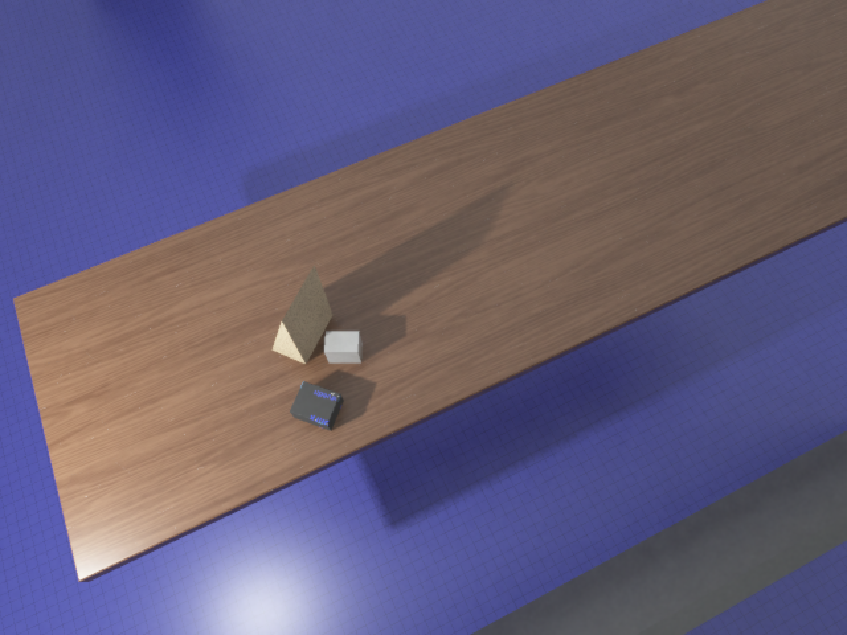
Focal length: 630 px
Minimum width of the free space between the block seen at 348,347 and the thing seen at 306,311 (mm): 20
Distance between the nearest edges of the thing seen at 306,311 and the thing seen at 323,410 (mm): 42
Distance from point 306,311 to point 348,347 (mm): 91
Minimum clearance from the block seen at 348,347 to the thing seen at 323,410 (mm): 51
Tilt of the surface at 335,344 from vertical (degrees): 88
